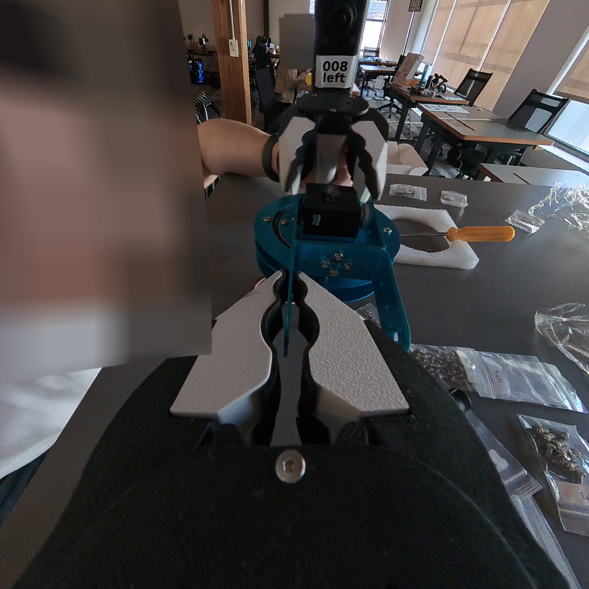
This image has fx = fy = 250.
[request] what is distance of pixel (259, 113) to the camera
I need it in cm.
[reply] 441.9 cm, roughly.
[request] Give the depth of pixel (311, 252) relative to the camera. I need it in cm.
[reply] 15.4 cm, roughly.
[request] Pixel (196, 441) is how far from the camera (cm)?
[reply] Looks like 5.8 cm.
